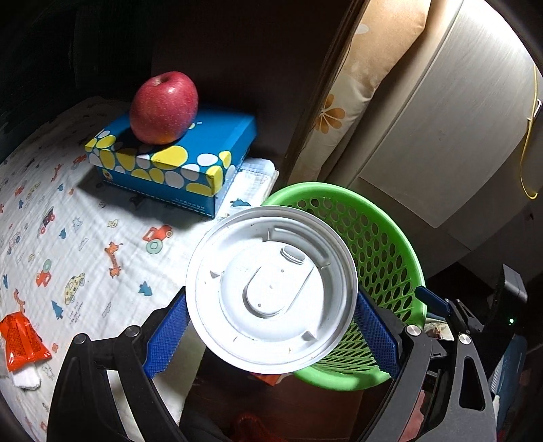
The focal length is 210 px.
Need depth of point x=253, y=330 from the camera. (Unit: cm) I'd estimate 10.2 centimeters.
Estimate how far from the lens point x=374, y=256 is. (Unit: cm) The depth is 32.8 centimeters.
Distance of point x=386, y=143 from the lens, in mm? 453 millimeters from the camera.
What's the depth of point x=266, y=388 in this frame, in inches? That's 24.4 inches.
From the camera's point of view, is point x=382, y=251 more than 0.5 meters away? nope
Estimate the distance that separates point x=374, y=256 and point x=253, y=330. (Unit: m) Roughly 0.294 meters in a straight line.
